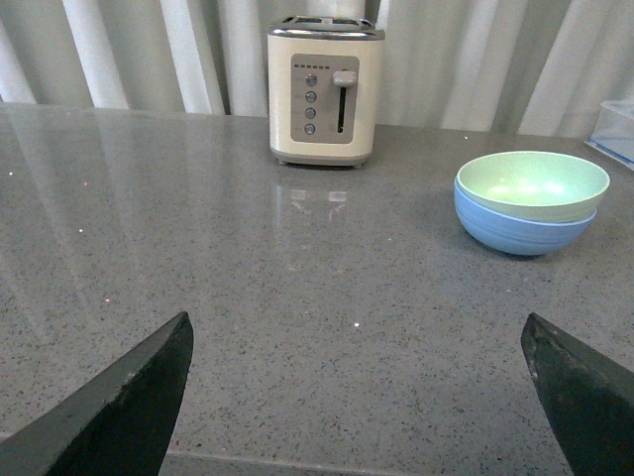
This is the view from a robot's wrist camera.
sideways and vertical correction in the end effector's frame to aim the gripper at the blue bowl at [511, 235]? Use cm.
Right 17.3 centimeters, down 10.7 centimeters
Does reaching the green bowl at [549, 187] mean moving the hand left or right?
Right
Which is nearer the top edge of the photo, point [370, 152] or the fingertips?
Point [370, 152]
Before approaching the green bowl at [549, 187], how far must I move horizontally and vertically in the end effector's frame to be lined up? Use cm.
Right 24.8 centimeters, down 9.3 centimeters
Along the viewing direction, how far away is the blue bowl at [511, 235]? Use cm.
36.7 centimeters
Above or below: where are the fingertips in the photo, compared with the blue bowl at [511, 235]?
Below
